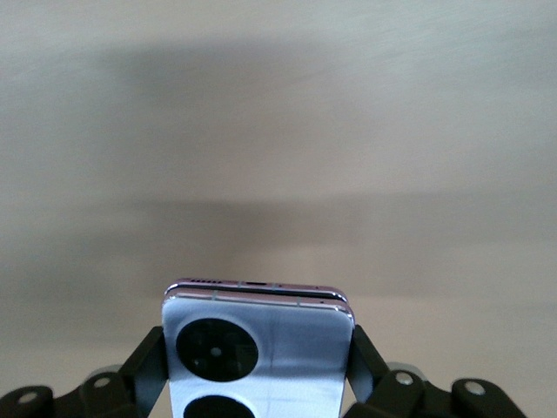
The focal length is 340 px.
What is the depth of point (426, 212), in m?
0.244
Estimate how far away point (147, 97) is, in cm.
21.9
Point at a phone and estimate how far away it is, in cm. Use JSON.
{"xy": [252, 354], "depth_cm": 13.1}
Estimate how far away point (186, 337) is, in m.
0.130
